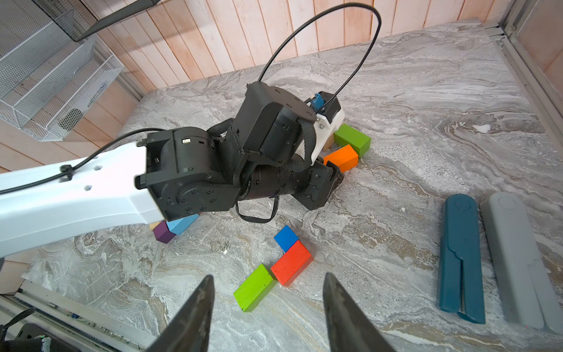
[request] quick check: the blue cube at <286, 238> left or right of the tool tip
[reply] right
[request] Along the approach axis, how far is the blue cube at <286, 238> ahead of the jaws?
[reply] 17.6 centimeters
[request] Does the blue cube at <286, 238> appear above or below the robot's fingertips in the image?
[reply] above
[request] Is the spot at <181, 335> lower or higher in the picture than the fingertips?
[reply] lower
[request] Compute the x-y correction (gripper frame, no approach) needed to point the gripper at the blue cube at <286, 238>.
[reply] right: 2.4 centimeters, down: 14.0 centimeters
